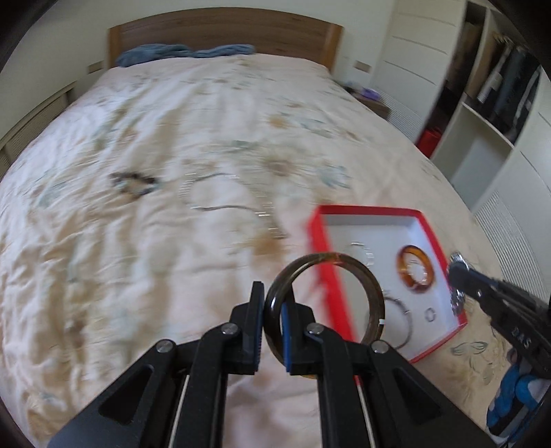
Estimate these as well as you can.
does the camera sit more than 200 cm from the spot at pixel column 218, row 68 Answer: No
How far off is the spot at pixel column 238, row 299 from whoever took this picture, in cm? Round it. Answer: Looks like 21 cm.
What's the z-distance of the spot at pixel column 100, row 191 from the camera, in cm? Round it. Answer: 24 cm, roughly.
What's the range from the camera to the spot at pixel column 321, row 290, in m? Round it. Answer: Maybe 0.22 m.
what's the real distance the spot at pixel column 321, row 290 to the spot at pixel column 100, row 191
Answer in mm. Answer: Around 344 mm.
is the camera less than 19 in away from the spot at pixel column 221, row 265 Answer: Yes
